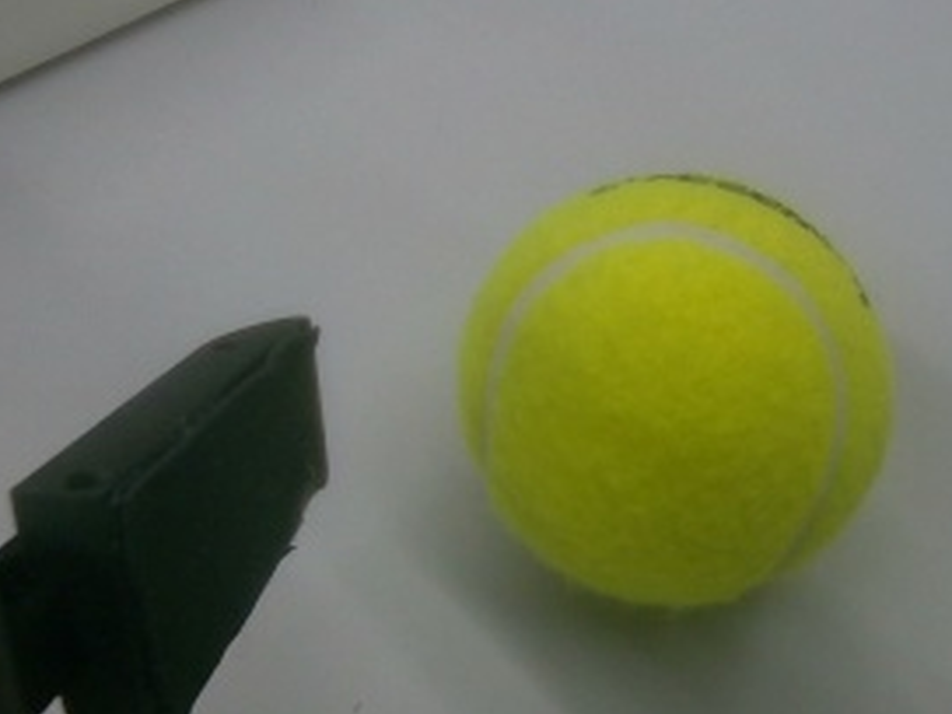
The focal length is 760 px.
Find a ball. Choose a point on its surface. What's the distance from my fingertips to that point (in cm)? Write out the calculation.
Where the fingertips would meet: pixel (650, 341), depth ≈ 11.2 cm
Ball: pixel (677, 390), depth ≈ 9.5 cm
Ahead = object depth − fingertip depth = 9.5 − 11.2 = -1.7 cm
Right of the fingertips ≈ 0.2 cm
Down from the fingertips ≈ 0.5 cm
Total distance = √(ahead² + right² + down²) = √((-1.7)² + 0.2² + 0.5²) = 1.8 cm
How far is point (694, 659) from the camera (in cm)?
13.1
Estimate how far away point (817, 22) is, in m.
0.25
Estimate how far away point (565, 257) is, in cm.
10.5
